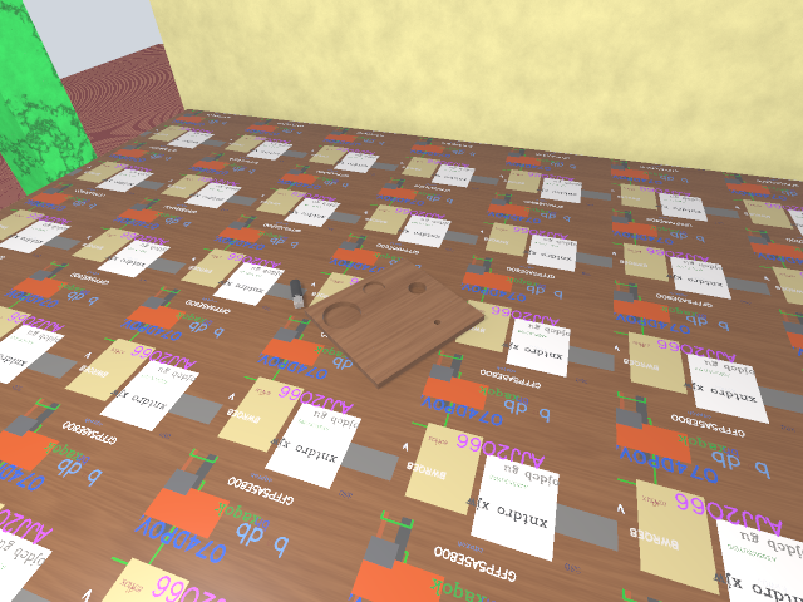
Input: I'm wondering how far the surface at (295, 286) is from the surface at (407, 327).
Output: 16.1 cm
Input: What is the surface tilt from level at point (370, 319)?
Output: 0 degrees
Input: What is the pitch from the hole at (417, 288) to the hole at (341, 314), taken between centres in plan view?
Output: 10.5 cm
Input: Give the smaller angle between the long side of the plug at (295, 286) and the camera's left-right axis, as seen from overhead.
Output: 74 degrees
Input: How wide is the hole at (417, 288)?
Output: 2.4 cm
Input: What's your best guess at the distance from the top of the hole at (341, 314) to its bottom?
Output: 0.8 cm
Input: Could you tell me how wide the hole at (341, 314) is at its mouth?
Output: 4.8 cm
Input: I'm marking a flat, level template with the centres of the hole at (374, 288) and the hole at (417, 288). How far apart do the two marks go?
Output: 5.6 cm
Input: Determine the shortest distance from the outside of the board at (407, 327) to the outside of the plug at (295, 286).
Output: 0.9 cm
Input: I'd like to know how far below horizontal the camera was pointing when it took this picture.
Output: 42 degrees
